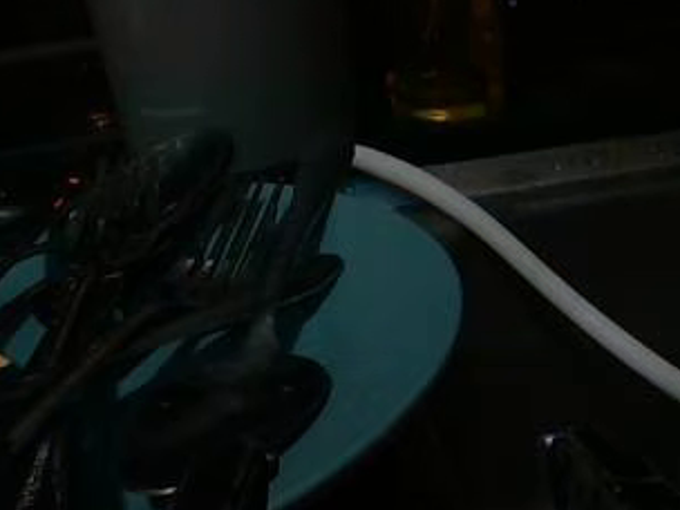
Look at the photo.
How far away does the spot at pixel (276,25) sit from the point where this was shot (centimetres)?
Along the camera's viewing axis, the spot at pixel (276,25) is 38.1 cm out.
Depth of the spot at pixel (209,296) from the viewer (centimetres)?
Seen from the camera, the spot at pixel (209,296) lies at a depth of 23.3 cm.
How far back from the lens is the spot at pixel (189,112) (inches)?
The z-distance from the camera to the spot at pixel (189,112) is 15.2 in.
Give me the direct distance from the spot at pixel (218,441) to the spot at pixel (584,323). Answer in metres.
The vector from the spot at pixel (218,441) to the spot at pixel (584,323) has a length of 0.239 m.
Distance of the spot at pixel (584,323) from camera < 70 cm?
yes
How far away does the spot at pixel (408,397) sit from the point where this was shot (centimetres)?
The spot at pixel (408,397) is at a depth of 16.9 cm.
